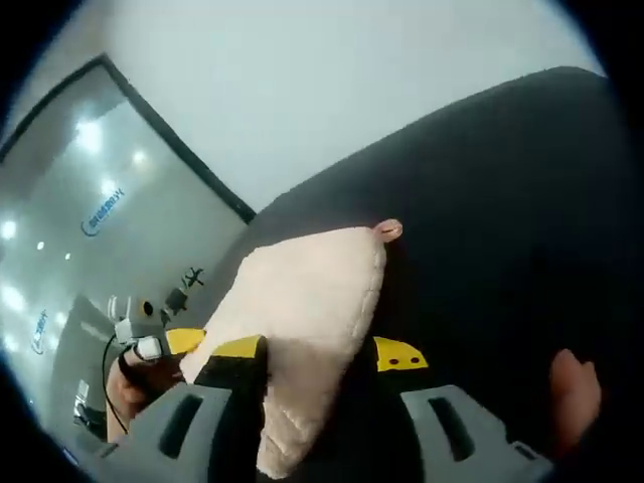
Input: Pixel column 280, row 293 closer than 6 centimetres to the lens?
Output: No
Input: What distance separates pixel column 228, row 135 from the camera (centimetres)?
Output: 61.2 centimetres
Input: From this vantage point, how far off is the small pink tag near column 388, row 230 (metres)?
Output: 0.176 metres
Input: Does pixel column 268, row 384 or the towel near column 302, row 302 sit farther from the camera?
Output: The towel near column 302, row 302
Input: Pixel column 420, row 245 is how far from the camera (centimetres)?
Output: 14.4 centimetres
